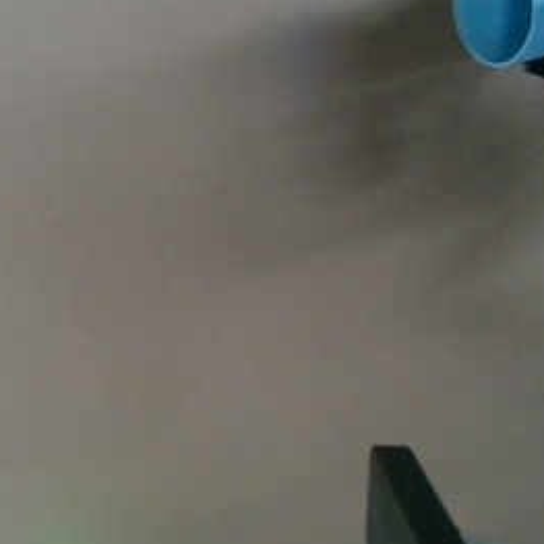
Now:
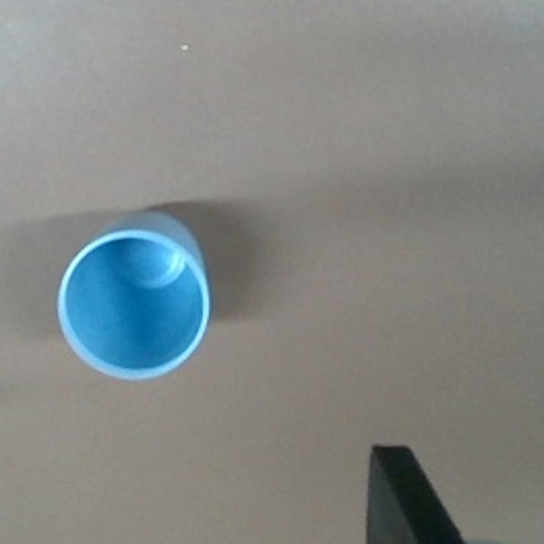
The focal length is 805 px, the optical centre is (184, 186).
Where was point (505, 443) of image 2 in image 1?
[201, 179]
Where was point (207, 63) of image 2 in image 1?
out of view
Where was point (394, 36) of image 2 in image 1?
out of view
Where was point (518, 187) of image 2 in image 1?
out of view
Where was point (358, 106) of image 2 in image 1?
out of view
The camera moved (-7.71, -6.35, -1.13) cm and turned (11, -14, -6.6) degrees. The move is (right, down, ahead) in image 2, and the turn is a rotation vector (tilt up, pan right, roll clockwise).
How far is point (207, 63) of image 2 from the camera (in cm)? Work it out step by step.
Same point in image 1: out of view, so can't triangulate
Depth by eye ≈ 49.5 cm
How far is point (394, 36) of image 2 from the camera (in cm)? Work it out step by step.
Same point in image 1: out of view, so can't triangulate
Depth by eye ≈ 48.8 cm
